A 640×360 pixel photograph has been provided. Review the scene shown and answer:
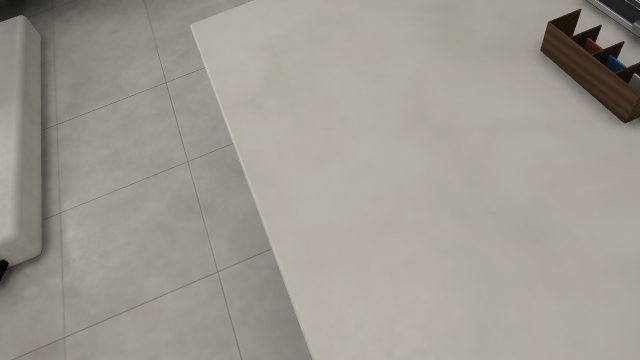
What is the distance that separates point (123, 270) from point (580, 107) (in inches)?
65.04

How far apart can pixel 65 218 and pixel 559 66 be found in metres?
1.972

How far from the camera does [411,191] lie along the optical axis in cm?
96.7

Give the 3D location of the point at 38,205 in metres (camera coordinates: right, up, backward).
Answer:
(-1.242, -0.112, -2.039)

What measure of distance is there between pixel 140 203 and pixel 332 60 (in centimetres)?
118.9

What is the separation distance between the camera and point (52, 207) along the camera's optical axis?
2.075 meters

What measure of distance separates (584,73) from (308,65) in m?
0.663

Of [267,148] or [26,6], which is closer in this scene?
[267,148]

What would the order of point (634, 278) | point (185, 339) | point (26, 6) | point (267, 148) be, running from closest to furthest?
point (634, 278) → point (267, 148) → point (185, 339) → point (26, 6)

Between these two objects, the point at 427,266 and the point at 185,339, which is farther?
the point at 185,339

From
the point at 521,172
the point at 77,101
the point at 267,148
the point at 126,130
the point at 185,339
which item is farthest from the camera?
the point at 77,101

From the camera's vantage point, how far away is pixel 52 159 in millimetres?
2257

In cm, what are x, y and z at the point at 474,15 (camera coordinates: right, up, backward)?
(42.1, 44.8, -126.0)

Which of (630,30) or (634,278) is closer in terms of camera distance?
(634,278)

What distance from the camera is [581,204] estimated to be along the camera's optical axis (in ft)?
2.913

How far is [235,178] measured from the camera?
6.561ft

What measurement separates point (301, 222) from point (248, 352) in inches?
31.14

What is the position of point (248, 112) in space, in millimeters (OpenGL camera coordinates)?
(-183, 173, -1184)

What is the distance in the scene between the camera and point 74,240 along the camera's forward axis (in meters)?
1.947

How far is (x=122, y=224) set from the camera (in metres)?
1.955

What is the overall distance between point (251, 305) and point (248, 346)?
0.143m

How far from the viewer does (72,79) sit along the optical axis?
261.2 cm

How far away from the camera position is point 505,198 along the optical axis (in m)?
0.922
